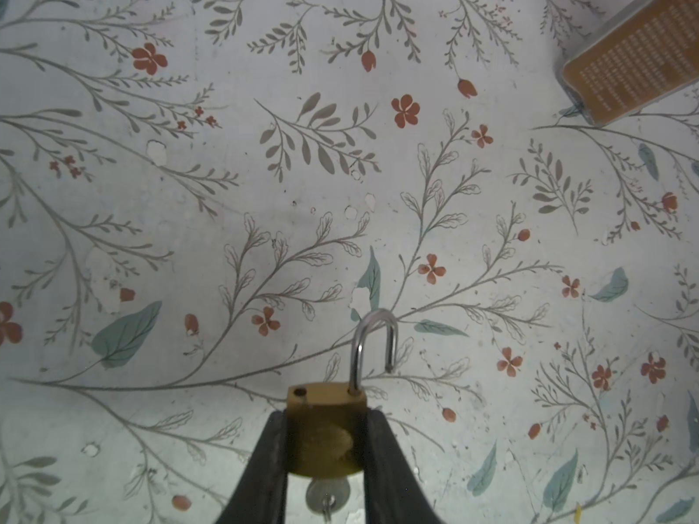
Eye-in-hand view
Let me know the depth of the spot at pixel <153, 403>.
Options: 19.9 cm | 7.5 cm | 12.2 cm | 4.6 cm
12.2 cm
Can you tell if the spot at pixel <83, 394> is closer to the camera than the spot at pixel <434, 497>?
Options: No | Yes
Yes
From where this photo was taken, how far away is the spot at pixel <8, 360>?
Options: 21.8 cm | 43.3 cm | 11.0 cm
11.0 cm
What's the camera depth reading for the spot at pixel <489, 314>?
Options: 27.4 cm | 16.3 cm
16.3 cm
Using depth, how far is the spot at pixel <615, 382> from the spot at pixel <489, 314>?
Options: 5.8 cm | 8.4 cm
8.4 cm
